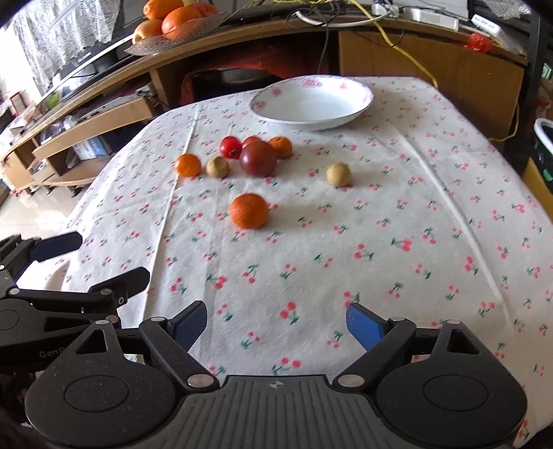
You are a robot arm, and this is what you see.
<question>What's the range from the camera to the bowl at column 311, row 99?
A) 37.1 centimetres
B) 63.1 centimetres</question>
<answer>A</answer>
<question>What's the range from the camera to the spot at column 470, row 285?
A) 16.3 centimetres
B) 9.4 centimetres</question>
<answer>A</answer>
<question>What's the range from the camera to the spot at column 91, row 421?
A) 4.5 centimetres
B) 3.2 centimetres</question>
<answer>B</answer>
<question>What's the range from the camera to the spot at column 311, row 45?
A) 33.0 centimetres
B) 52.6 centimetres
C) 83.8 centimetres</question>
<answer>B</answer>
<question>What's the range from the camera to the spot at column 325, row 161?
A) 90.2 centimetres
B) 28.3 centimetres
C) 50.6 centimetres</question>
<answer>B</answer>
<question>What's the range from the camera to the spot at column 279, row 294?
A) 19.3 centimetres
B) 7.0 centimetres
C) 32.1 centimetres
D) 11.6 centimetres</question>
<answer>A</answer>
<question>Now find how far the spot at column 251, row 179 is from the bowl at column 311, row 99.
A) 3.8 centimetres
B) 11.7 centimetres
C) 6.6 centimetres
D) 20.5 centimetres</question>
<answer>D</answer>
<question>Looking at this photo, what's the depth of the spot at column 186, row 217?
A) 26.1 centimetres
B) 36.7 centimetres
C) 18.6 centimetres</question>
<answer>A</answer>
